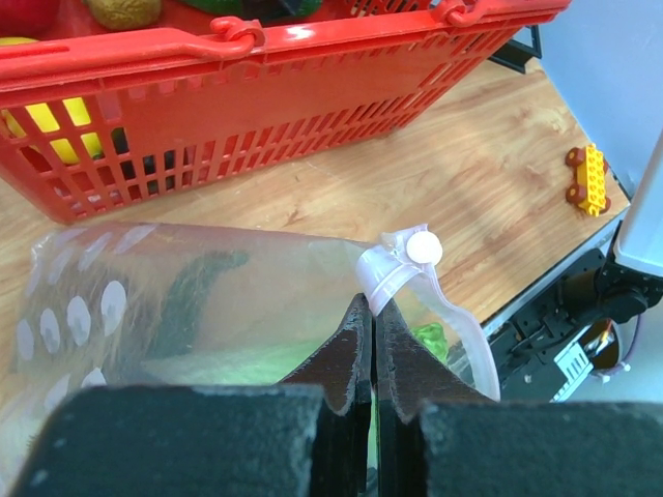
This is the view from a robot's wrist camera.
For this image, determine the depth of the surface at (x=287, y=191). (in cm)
47.4 cm
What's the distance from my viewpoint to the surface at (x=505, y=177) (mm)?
583 mm
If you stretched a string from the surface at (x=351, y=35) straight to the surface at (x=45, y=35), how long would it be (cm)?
33.0 cm
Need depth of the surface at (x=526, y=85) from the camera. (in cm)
65.9 cm
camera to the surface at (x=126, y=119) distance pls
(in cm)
26.9 cm
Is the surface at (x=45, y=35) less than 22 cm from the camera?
no
